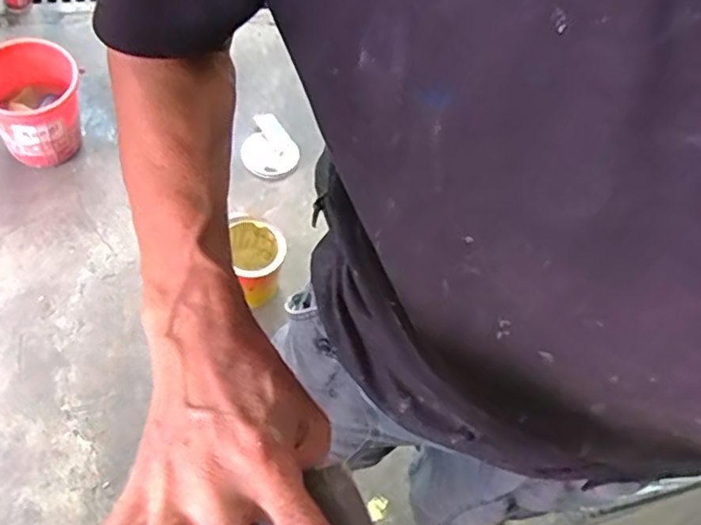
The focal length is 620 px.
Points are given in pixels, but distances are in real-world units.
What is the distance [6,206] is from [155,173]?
4.204 feet

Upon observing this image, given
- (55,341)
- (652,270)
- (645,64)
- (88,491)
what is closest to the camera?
(645,64)

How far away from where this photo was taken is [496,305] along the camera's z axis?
0.338 m

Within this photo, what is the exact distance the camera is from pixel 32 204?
55.71 inches

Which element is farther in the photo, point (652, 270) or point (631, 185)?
point (652, 270)

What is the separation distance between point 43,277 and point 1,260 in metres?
0.109

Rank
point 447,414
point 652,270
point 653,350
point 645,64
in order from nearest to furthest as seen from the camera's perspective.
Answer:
1. point 645,64
2. point 652,270
3. point 653,350
4. point 447,414

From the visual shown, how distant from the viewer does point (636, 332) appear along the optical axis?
1.018 ft

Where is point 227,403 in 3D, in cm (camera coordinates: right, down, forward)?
(-5.7, 6.5, 27.8)

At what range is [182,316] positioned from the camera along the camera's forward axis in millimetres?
310

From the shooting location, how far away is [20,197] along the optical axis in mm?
1418

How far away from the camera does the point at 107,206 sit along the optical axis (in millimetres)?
1464

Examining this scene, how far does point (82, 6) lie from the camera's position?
6.380ft

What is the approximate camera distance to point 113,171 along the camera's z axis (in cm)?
149.8

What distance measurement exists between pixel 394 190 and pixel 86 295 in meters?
1.207

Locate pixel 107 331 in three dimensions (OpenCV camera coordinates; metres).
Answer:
(-0.538, 0.153, 1.299)

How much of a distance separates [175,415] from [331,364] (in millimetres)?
297

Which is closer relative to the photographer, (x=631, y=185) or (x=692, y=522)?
(x=631, y=185)

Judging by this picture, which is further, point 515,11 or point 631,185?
point 631,185

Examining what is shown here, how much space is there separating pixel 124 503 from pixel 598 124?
0.833 feet

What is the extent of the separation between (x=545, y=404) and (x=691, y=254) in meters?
0.158

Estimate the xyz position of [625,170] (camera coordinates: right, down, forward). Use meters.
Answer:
(0.093, -0.032, 0.244)

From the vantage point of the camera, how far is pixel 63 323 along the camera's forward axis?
4.233 feet
